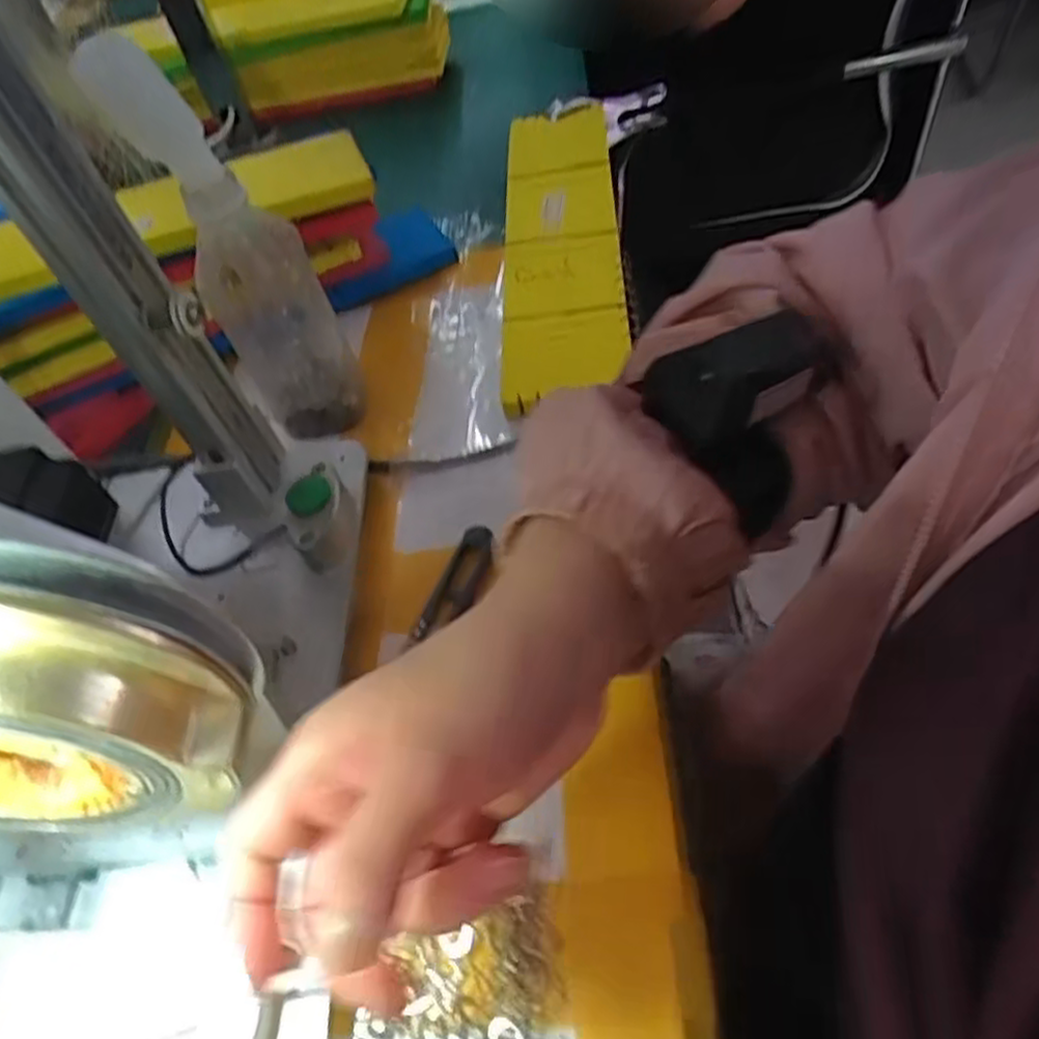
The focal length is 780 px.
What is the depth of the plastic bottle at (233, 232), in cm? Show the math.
Edge pixels: (114, 30), (344, 431)
Real span ~ 23.5 cm
Span in the image = sqrt((344 - 114)**2 + (431 - 30)**2) = 462 px
Distance = focal length * real span / span in the image = 780 * 23.5 / 462 = 39.7 cm
